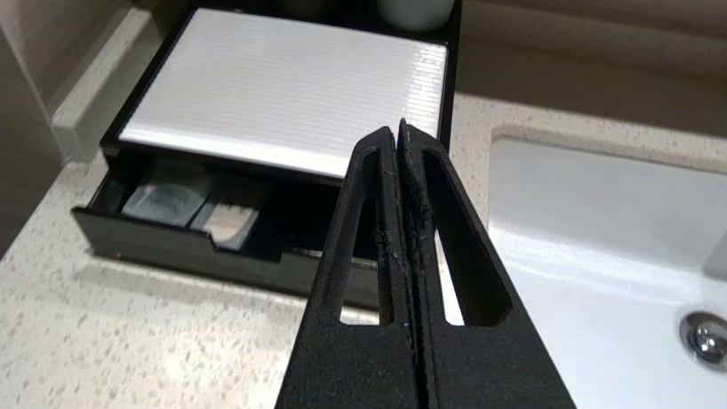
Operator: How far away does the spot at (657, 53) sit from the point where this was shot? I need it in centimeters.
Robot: 51.8cm.
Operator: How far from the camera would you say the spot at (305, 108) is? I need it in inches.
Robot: 14.8in.
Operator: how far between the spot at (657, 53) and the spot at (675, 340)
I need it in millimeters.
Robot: 261mm.
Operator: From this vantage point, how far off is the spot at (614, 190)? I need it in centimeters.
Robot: 50.9cm.
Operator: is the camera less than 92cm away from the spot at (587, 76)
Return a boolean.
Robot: True
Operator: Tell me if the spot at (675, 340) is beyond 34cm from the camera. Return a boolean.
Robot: True
